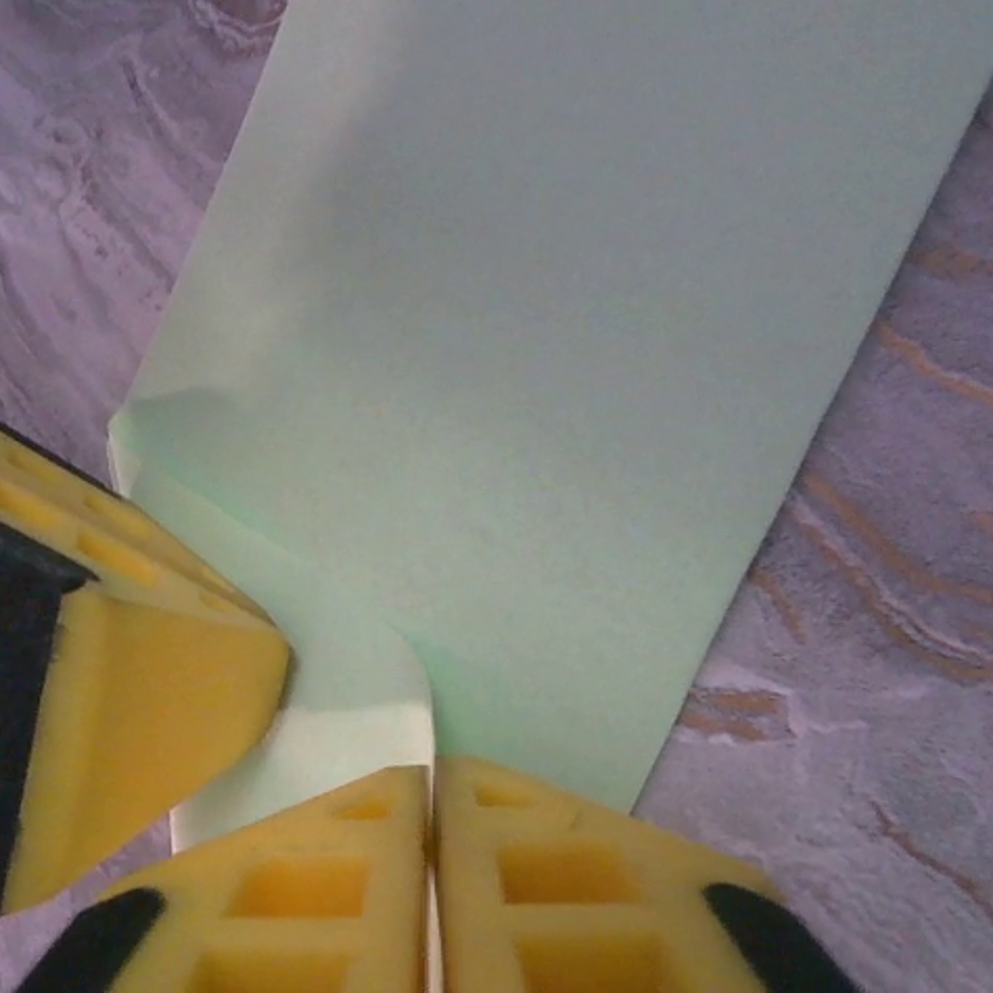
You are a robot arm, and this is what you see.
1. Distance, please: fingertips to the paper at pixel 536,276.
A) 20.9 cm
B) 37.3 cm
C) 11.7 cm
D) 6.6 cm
D
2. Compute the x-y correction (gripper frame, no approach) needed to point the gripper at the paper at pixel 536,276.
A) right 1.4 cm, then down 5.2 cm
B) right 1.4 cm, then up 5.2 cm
B
